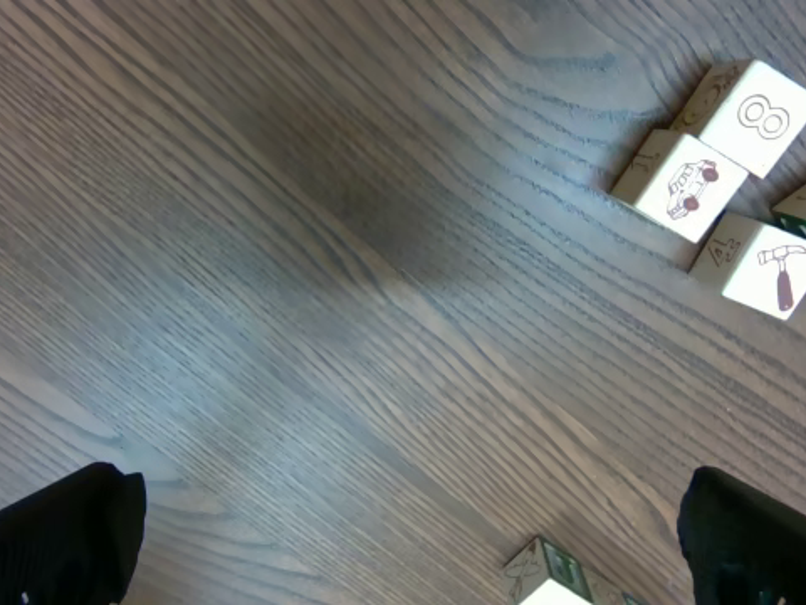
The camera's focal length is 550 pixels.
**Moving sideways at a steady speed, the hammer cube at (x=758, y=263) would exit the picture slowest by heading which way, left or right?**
left

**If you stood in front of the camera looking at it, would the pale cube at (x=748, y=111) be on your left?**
yes

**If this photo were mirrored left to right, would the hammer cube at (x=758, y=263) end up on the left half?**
yes

